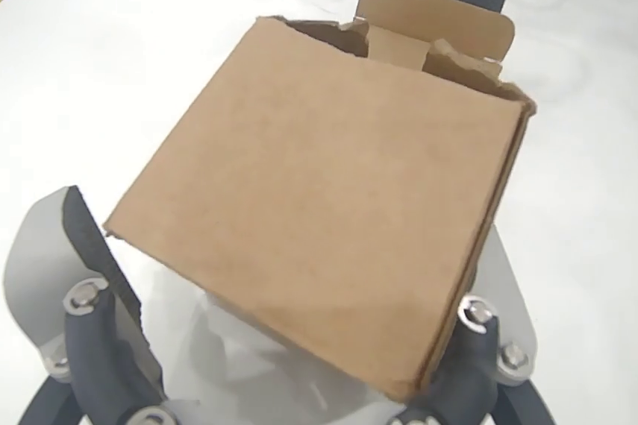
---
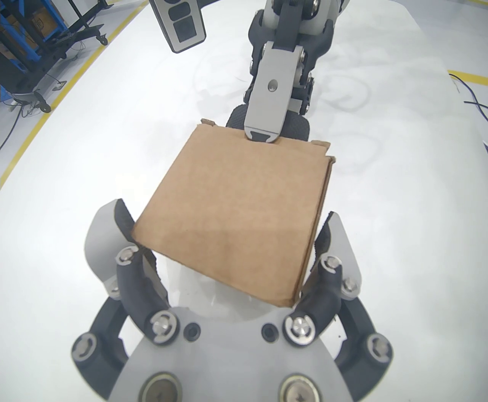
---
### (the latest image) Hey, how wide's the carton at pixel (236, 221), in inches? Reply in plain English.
Close to 3.3 inches.

